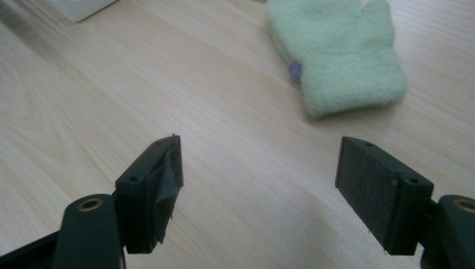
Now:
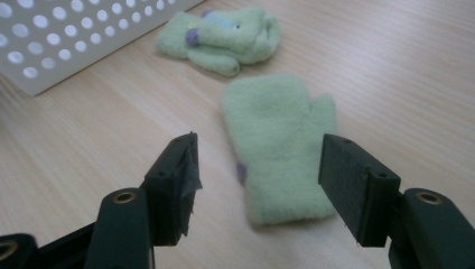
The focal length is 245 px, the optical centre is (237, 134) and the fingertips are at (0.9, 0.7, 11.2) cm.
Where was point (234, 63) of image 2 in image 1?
out of view
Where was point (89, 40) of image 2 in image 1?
out of view
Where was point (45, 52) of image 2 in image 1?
out of view
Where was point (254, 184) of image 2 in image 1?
[312, 75]
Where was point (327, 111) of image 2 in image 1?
[381, 11]
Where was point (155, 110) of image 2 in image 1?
[197, 29]
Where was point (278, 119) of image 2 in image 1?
[330, 21]
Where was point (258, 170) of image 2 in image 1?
[315, 63]
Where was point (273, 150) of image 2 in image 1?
[329, 46]
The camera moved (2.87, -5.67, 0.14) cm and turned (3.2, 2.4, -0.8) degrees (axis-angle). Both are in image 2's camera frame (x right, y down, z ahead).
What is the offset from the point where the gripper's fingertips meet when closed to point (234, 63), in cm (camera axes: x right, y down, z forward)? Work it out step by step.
Same point in image 1: out of view, so can't triangulate
Depth by eye ≈ 21.7 cm
Right of the camera = (x - centre x) × depth / focal length = (234 - 237) × 21.7 / 245 = -0.3 cm
Down from the camera = (y - centre y) × depth / focal length = (63 - 134) × 21.7 / 245 = -6.3 cm
From the fingertips = (right, down, depth) - fingertips = (-0.3, -6.3, 21.7) - (0.9, 0.7, 11.2) = (-1.2, -7.0, 10.5) cm
Between the fingers? no
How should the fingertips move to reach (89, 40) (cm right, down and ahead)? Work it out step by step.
Same point in image 1: out of view, so can't triangulate
Depth by eye ≈ 21.9 cm
Right of the camera ≈ -13.4 cm
Down from the camera ≈ -8.5 cm
From the fingertips = (right, down, depth) - fingertips = (-13.4, -8.5, 21.9) - (0.9, 0.7, 11.2) = (-14.3, -9.2, 10.7) cm
Between the fingers? no
